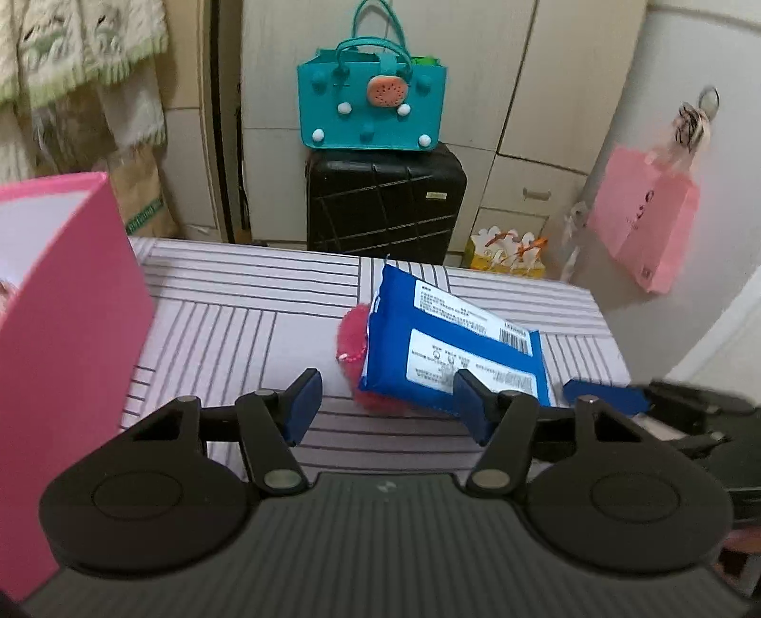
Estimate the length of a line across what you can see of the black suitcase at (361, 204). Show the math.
Physical span ≈ 34.1 cm
Endpoints: (308, 206), (460, 203)
Span in the image = √((460 − 308)² + (206 − 203)²) = 152 px
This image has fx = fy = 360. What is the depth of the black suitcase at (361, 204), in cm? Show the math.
Distance = focal length × physical span / span in the image = 360 × 34.1 / 152 = 80.8 cm
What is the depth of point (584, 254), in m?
0.966
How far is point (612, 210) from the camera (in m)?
0.749
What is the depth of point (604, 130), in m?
0.836
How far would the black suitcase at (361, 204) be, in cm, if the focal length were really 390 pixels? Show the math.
Distance = focal length × physical span / span in the image = 390 × 34.1 / 152 = 87.5 cm
